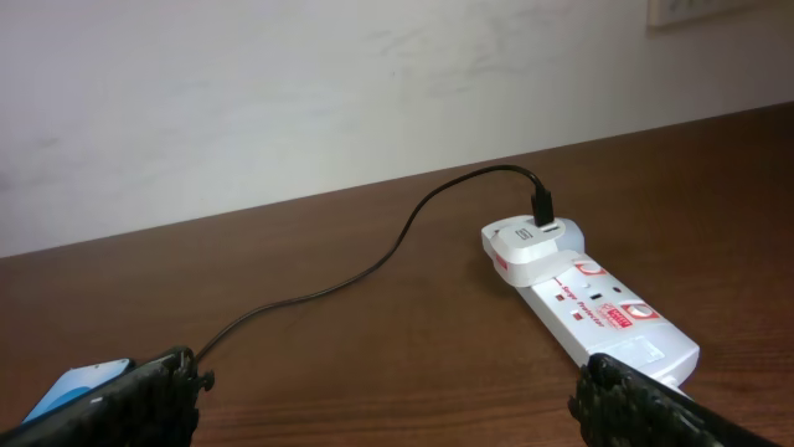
jaw tip to the phone distance - 16.2 inches
